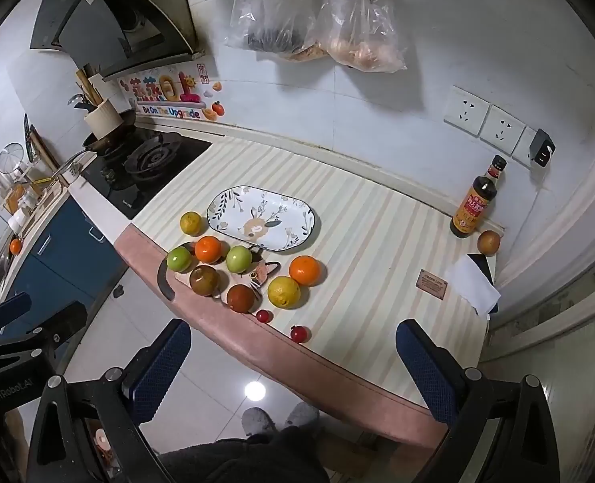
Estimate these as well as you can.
What's the front-to-back distance from the spot at pixel 400,372 to the spot at pixel 374,238, relative to the camera (centimetres)? 17.1
dist the spot at pixel 400,372 to the spot at pixel 475,350 (centimetres)? 19.3
I'm trying to figure out if the spot at pixel 475,350 or the spot at pixel 124,159 is closer to the camera. Which? spot at pixel 475,350
From the camera, how far is the spot at pixel 285,418 (centimetres)? 96.9
From the camera's point of view, which is nearer: the spot at pixel 120,273 or the spot at pixel 261,352? spot at pixel 261,352
How far apart are the spot at pixel 120,273 and the spot at pixel 285,418 in real space, point to point (centimetres)? 141.7
Estimate how far the spot at pixel 374,238 lies from the spot at pixel 261,352 in the physical scene. Report lengths in centimetres. 35.8
